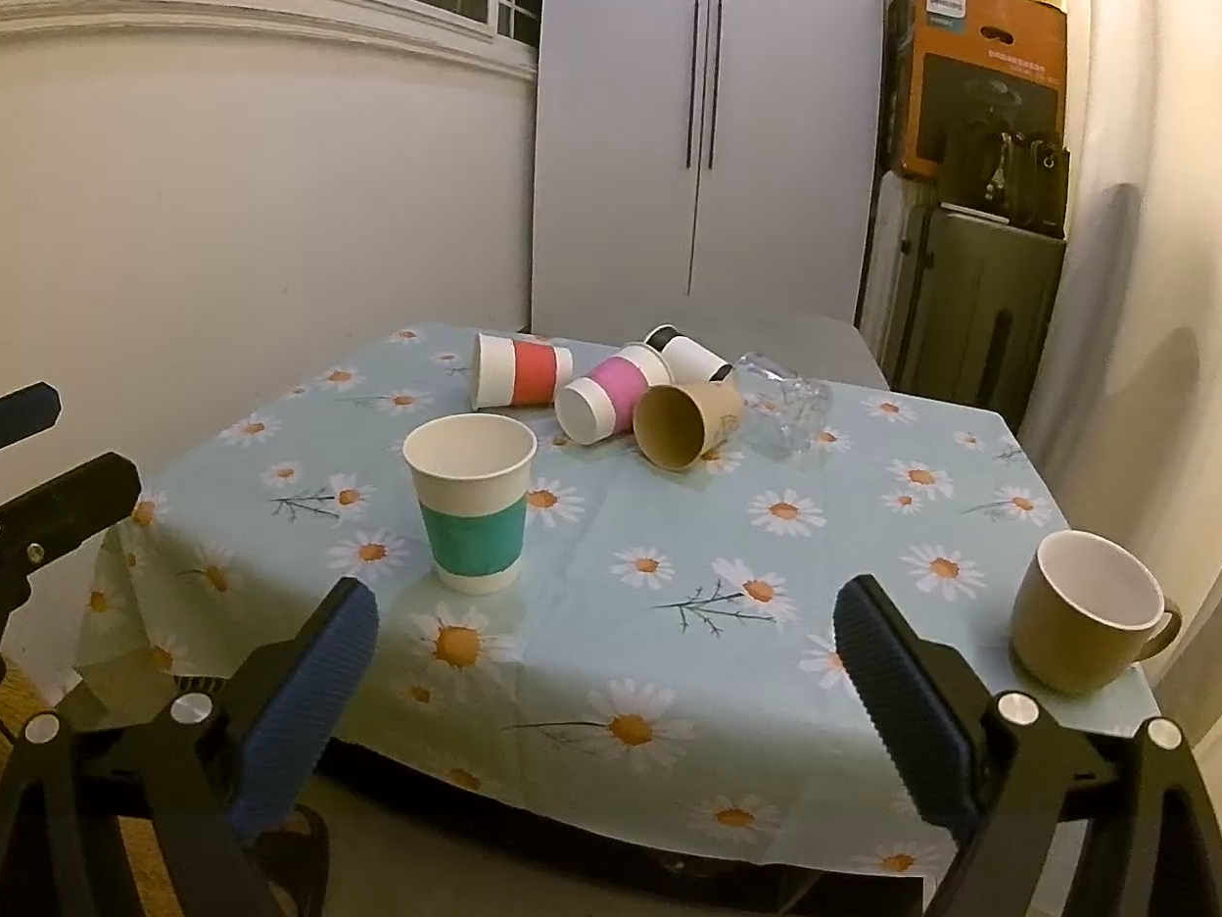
Input: After a quarter turn counterclockwise, is the brown mug at (x=1061, y=610) above or below the green-banded paper cup at (x=469, y=535)?
Output: Above.
Input: Which of the brown mug at (x=1061, y=610) or the green-banded paper cup at (x=469, y=535) does not have the other one to its left, from the camera's view?
Output: The green-banded paper cup.
